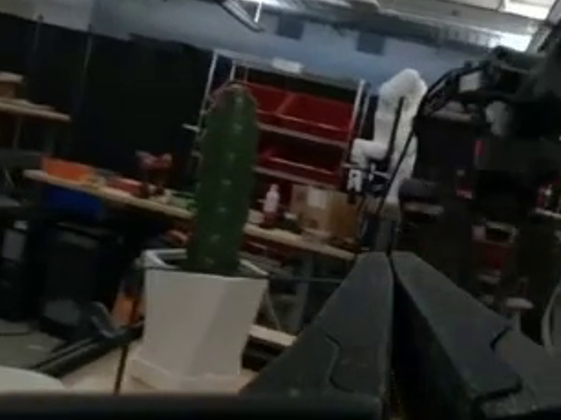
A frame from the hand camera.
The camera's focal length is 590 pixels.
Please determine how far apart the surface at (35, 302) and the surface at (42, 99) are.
176.4 centimeters
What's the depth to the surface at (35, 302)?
308.8 centimeters
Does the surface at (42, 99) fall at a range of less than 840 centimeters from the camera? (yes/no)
yes
